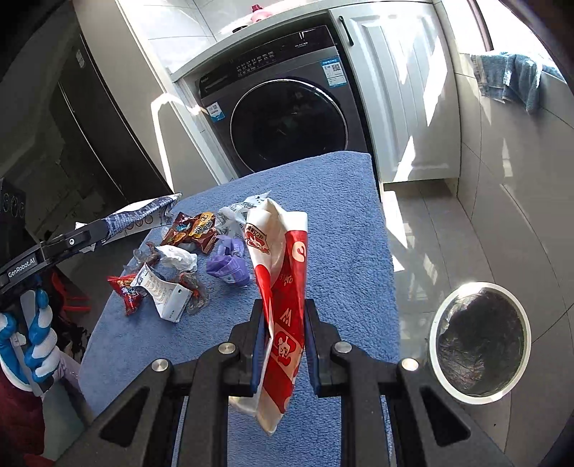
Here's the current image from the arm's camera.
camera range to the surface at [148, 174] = 108.3 centimeters.
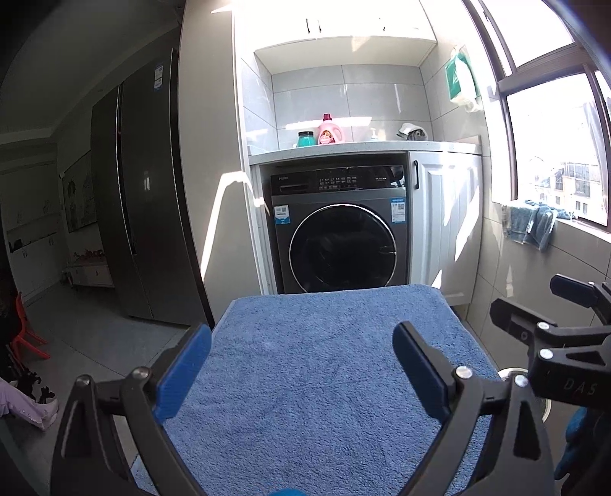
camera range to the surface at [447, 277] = 102.9 centimeters.
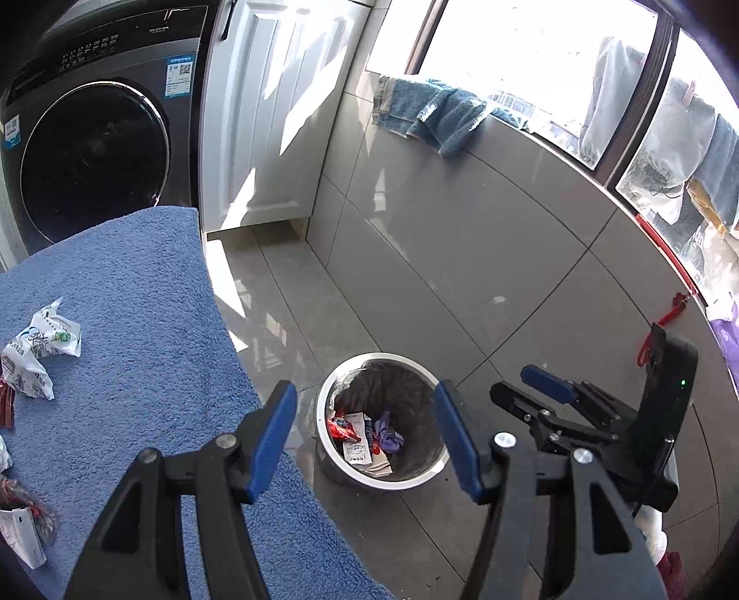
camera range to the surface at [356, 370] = 50.3 centimeters.
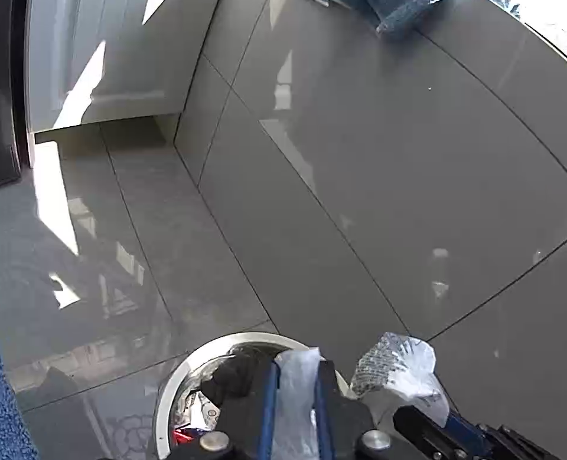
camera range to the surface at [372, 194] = 47.8 centimeters.
